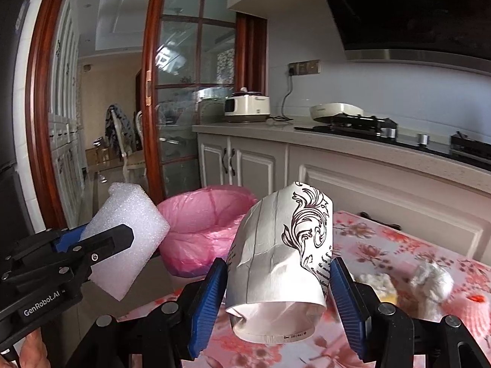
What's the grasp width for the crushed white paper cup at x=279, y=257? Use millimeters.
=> 48
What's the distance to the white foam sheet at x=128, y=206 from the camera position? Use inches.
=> 6.1
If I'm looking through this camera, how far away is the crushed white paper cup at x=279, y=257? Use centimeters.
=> 9.5
